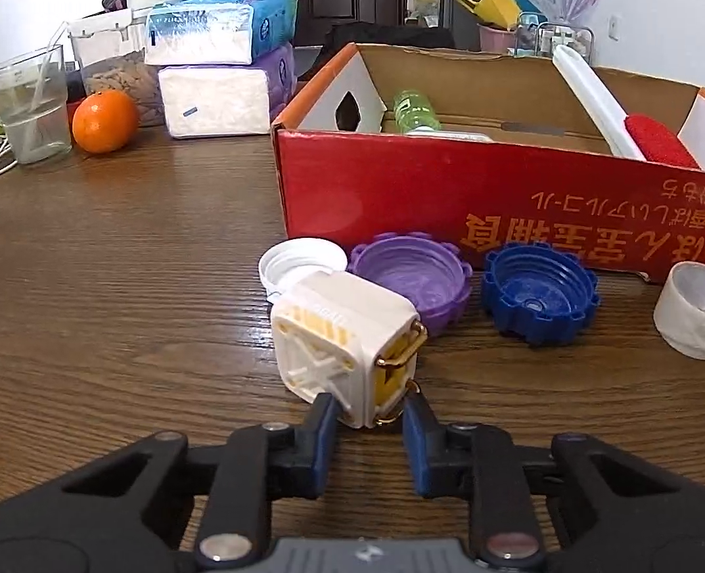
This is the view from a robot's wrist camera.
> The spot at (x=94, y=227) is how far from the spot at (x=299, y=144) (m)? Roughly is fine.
0.17
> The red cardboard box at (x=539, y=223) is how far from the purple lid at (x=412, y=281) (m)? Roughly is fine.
0.07
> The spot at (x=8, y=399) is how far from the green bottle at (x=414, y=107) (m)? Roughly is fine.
0.33
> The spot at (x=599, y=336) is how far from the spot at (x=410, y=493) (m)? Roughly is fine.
0.12
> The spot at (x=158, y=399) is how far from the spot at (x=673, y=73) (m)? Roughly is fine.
1.53
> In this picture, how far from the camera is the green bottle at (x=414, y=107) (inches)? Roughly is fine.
14
